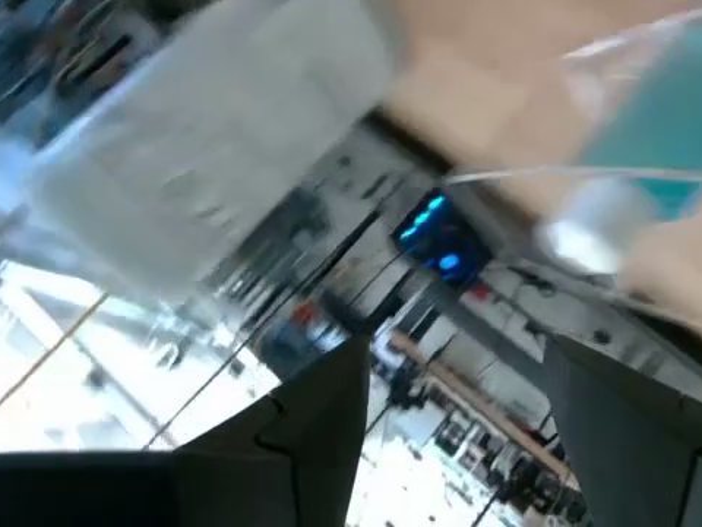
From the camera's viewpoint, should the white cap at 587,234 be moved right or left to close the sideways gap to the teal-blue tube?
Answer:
right
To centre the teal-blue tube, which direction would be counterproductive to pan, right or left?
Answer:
left
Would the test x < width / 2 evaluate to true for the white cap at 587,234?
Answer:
no
